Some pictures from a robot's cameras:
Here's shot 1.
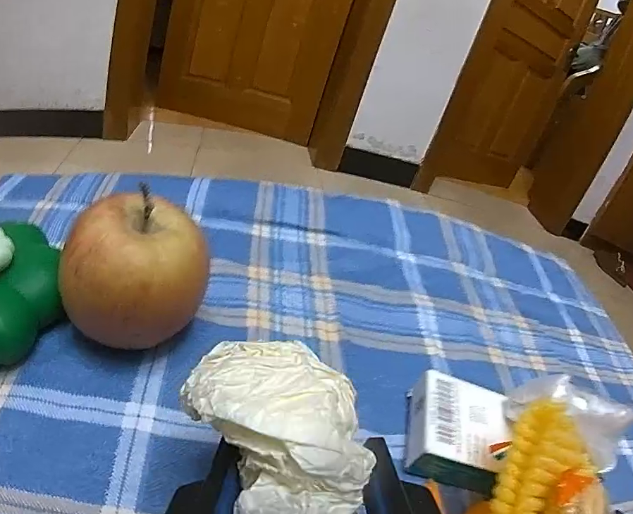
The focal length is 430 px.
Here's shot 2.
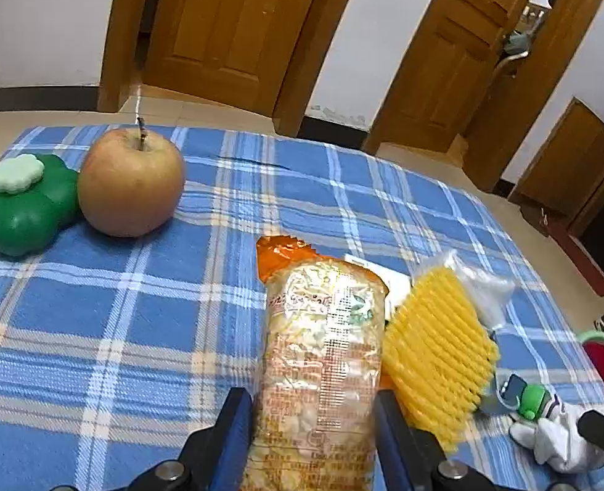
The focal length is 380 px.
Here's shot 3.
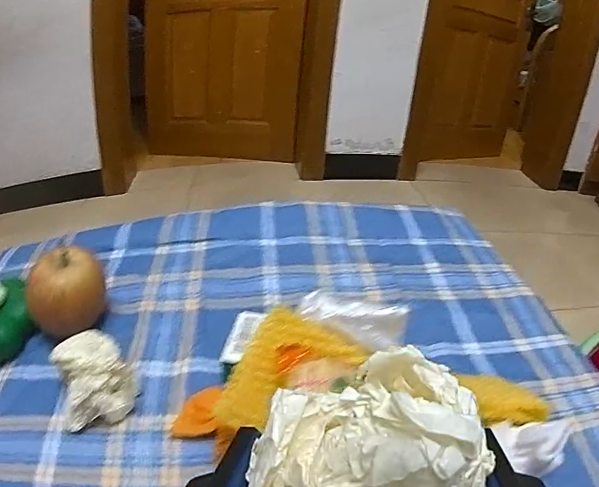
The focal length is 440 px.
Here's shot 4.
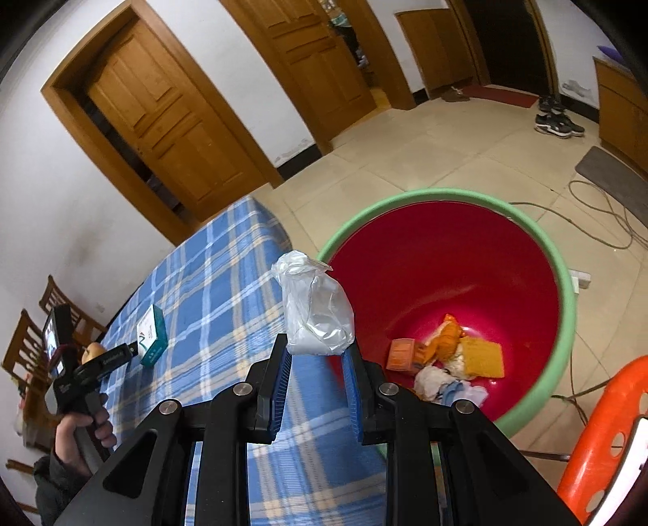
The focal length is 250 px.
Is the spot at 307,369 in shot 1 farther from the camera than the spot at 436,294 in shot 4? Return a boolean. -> False
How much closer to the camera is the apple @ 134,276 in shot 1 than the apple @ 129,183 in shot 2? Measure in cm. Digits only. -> 3.6
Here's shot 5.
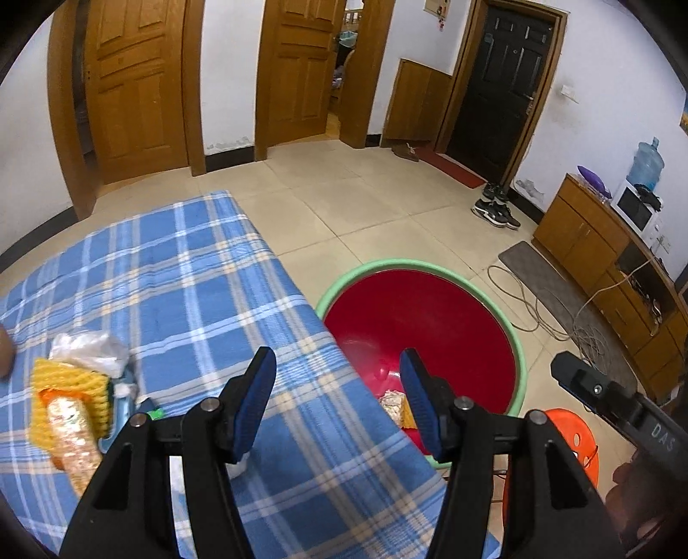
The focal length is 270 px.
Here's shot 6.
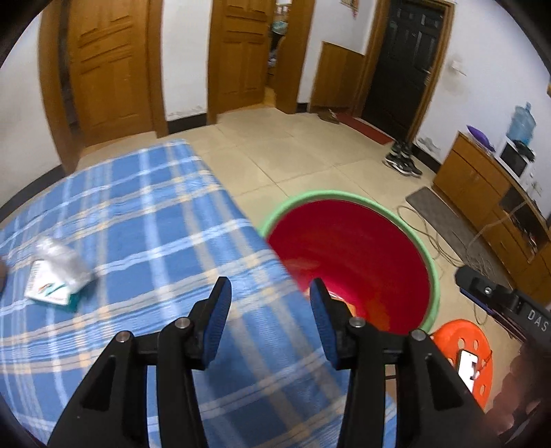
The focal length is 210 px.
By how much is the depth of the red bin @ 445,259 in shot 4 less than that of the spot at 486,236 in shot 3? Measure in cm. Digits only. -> 132.4
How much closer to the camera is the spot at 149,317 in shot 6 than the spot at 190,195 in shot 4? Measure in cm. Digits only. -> 177.5
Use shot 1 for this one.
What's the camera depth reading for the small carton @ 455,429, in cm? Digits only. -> 17.3
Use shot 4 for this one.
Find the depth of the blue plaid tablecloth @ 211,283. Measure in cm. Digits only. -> 29.5
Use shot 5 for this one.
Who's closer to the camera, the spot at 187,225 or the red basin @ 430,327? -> spot at 187,225
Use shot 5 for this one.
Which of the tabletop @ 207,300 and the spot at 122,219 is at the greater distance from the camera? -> spot at 122,219
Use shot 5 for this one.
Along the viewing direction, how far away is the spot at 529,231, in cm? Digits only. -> 165.3
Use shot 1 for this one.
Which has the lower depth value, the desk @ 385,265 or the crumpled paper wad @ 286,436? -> crumpled paper wad
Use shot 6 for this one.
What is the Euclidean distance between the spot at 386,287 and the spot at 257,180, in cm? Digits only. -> 98.4
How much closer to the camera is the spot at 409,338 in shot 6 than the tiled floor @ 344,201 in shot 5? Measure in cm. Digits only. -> 136.3
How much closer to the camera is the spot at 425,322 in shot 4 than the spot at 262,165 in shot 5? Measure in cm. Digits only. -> 124.6
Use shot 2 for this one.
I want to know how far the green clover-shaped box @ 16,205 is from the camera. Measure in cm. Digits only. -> 17.8
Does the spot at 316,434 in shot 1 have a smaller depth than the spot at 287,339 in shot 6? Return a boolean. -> True
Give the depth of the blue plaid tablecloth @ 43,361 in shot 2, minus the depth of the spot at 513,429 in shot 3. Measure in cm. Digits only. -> -6.1
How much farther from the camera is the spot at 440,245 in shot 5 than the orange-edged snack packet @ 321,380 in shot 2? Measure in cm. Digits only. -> 117.9
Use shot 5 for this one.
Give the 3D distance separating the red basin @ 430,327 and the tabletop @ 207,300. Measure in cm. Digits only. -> 30.8
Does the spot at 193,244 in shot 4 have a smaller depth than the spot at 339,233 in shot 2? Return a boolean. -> False
